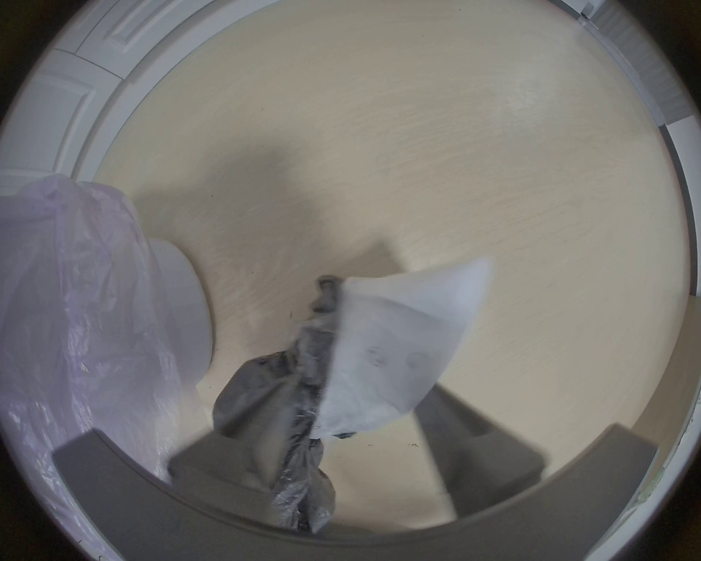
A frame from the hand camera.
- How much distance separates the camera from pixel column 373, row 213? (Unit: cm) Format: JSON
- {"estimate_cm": 14.0}
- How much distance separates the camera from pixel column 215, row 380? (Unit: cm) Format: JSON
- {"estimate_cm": 17.7}
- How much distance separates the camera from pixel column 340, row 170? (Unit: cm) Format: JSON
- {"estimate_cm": 14.0}
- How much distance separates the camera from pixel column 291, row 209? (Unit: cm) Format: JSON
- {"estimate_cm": 14.8}
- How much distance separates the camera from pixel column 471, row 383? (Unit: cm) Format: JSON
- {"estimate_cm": 14.3}
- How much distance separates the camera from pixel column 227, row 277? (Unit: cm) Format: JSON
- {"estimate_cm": 16.2}
